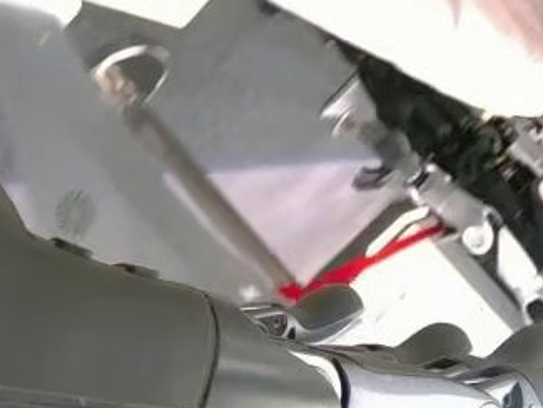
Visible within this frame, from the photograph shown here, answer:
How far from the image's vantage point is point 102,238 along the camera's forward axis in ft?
4.649

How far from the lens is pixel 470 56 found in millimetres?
619

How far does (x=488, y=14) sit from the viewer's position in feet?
2.010

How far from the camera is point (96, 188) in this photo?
1418 mm

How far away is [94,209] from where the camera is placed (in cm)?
142.1

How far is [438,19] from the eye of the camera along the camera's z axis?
607 millimetres

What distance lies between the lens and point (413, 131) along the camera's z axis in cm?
194.7
